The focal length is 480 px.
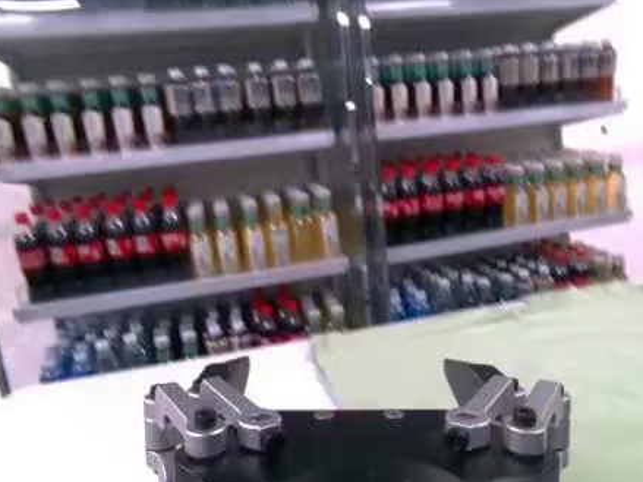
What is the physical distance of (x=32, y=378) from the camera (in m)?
1.247

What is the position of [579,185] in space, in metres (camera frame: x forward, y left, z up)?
(1.276, -0.681, 0.147)

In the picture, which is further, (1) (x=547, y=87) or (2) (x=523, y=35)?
(2) (x=523, y=35)

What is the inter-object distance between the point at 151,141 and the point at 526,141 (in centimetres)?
111.9

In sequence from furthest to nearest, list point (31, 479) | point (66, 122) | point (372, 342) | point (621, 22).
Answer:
point (621, 22) > point (66, 122) > point (372, 342) > point (31, 479)

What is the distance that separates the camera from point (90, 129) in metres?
0.964

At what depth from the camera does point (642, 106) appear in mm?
2172

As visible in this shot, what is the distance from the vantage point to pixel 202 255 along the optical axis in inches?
41.57

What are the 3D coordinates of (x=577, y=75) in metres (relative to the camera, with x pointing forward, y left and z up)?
(1.220, -0.646, 0.417)

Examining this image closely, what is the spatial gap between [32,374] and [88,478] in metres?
1.050

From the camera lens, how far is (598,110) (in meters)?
1.211

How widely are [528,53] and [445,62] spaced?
0.751 ft

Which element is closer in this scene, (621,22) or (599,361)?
(599,361)

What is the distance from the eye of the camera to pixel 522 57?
46.21 inches

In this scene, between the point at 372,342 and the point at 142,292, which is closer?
the point at 372,342

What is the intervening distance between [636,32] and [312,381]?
2345mm

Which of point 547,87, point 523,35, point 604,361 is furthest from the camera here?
point 523,35

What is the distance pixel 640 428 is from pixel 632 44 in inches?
89.55

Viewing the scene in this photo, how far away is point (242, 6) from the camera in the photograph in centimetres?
104.8

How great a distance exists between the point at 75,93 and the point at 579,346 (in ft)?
3.235

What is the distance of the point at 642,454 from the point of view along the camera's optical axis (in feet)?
1.094

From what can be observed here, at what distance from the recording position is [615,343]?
48.0cm

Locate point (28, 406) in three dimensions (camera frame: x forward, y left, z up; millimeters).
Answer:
(486, 300, -169)
